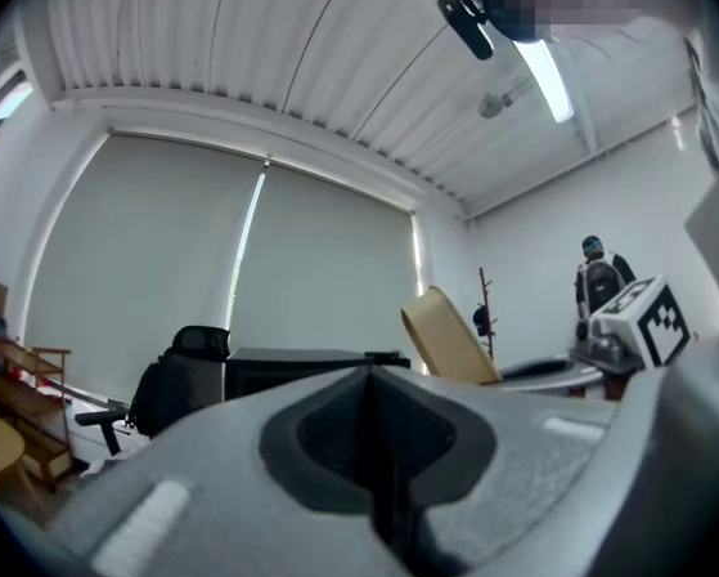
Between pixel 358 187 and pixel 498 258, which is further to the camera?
pixel 498 258

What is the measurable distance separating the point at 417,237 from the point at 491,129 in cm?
138.4

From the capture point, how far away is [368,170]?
67.31 inches

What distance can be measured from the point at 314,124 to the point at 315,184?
56.8 cm

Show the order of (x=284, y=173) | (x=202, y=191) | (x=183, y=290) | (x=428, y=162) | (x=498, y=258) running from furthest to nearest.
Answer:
(x=498, y=258), (x=428, y=162), (x=284, y=173), (x=202, y=191), (x=183, y=290)

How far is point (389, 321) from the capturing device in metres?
1.762

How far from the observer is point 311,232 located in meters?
1.525

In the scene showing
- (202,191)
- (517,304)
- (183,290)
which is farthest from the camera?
(517,304)

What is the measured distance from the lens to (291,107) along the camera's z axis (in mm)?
1185

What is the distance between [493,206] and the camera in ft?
7.001

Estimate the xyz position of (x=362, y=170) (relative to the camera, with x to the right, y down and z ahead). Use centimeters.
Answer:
(2.5, -113.9, 167.9)

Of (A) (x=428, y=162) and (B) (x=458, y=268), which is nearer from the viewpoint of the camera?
(A) (x=428, y=162)

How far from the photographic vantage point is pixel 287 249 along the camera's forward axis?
4.603 feet

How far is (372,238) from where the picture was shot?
1.827 meters

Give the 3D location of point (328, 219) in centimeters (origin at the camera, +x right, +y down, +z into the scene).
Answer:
(-27.3, -60.4, 162.3)

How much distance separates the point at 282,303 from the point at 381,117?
174.7 centimetres

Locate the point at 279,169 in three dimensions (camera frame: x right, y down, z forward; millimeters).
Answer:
(-709, -1041, 1453)

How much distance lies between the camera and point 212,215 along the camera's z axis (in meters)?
1.151

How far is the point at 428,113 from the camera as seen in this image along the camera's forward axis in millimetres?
1242

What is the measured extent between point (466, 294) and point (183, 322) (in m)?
2.682

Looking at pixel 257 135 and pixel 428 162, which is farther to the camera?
pixel 428 162

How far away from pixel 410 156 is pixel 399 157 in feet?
0.404

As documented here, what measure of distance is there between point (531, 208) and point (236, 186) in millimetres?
3248
